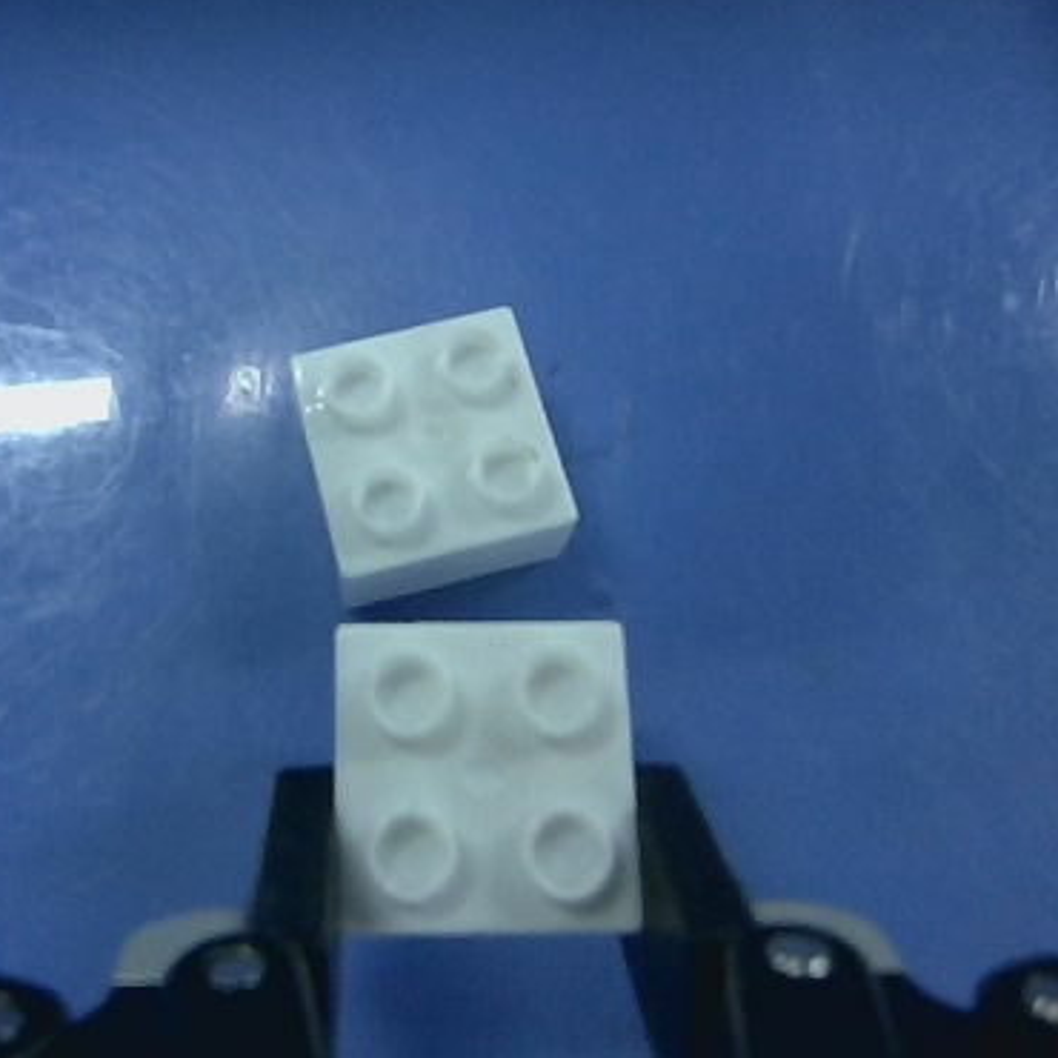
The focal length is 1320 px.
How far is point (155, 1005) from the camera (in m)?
0.108
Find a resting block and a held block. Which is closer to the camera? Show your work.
Resting block: at (438, 453), depth ≈ 17.9 cm
Held block: at (487, 779), depth ≈ 14.6 cm
Comparison: 14.6 < 17.9
Answer: held block
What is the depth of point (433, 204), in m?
0.214
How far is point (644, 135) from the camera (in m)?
0.219
